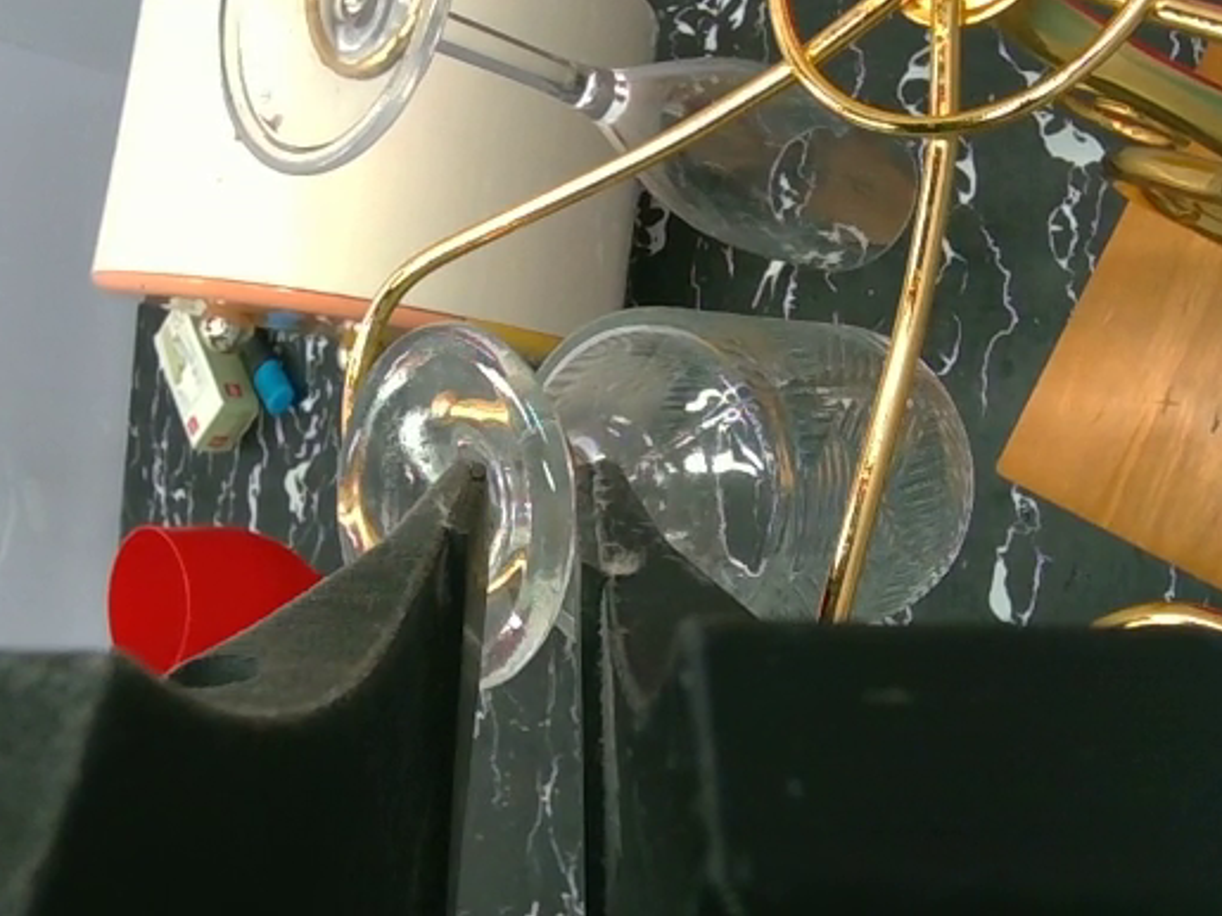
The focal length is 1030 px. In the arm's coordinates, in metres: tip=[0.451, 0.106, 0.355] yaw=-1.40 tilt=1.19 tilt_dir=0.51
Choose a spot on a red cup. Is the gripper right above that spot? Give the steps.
Red cup: at (200, 575)
Spot straight below the gripper: (528, 483)
Error right in the picture ~ -0.399 m
Error up in the picture ~ -0.015 m
Picture right, in the arm's axes = (cos(yaw), sin(yaw)) = (cos(-1.40), sin(-1.40)) = (0.170, -0.985)
Picture up, in the arm's axes = (-sin(yaw), cos(yaw)) = (0.985, 0.170)
Move = error right * picture right + error up * picture up = -0.399 * (0.170, -0.985) + (-0.015) * (0.985, 0.170) = (-0.083, 0.390) m
New position = tip + move = (0.451, 0.106) + (-0.083, 0.390) = (0.368, 0.496) m
Distance to move = sqrt((-0.083)**2 + 0.390**2) = 0.399 m
Lined up (within 0.02 m)? 0.399 >= 0.02, so no
